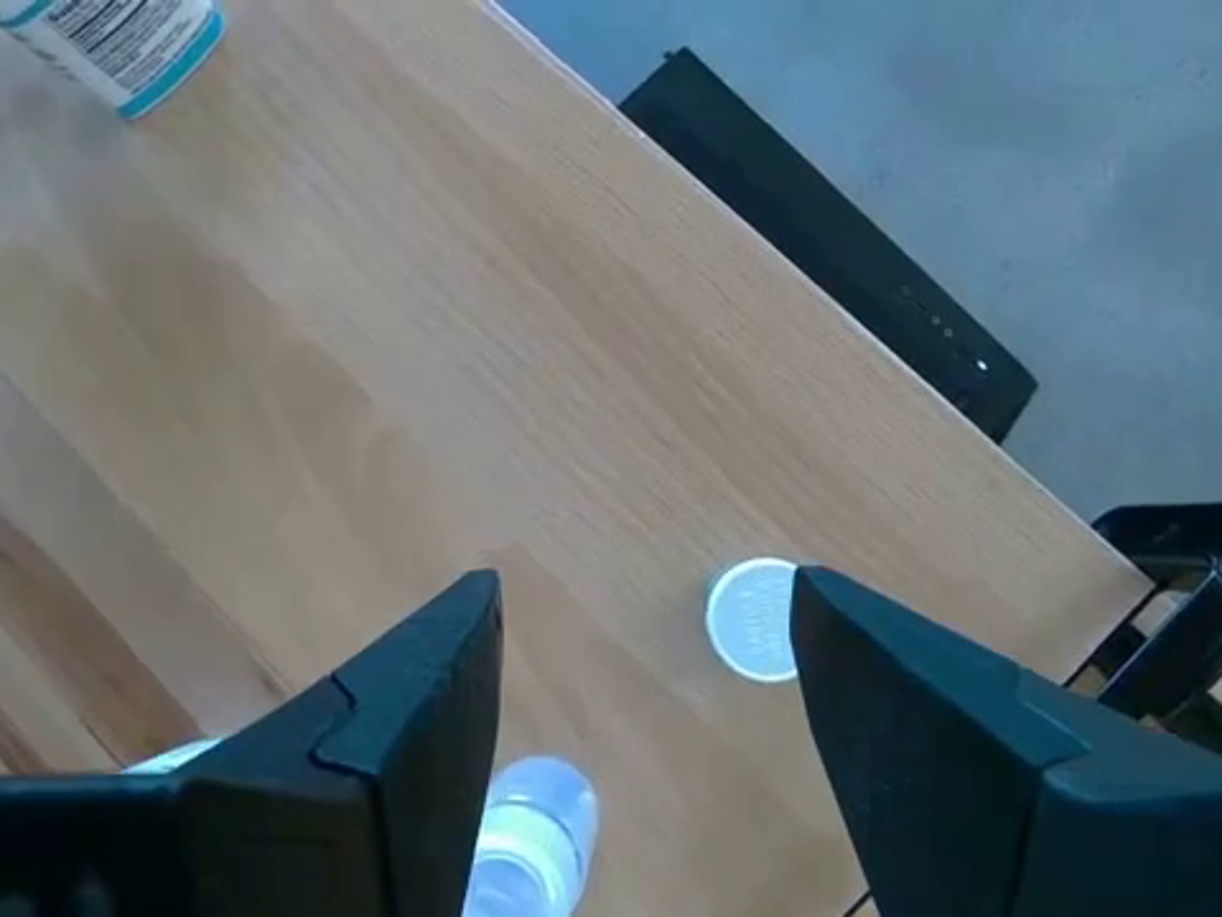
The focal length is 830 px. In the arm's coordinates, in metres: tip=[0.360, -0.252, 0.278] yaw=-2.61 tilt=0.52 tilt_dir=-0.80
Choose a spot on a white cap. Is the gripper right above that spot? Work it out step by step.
White cap: at (749, 599)
Going straight down, the gripper lands at: (680, 591)
Error right in the picture ≈ 0.016 m
Error up in the picture ≈ -0.001 m
Picture right, in the arm's axes = (cos(yaw), sin(yaw)) = (cos(-2.61), sin(-2.61)) = (-0.862, -0.507)
Picture up, in the arm's axes = (-sin(yaw), cos(yaw)) = (0.507, -0.862)
Move = error right × picture right + error up × picture up = 0.016 × (-0.862, -0.507) + (-0.001) × (0.507, -0.862) = (-0.014, -0.007) m
New position = tip + move = (0.360, -0.252) + (-0.014, -0.007) = (0.346, -0.259) m
Length of the move = √((-0.014)² + (-0.007)²) = 0.016 m
Lined up (within 0.02 m)? 0.016 < 0.02, so yes
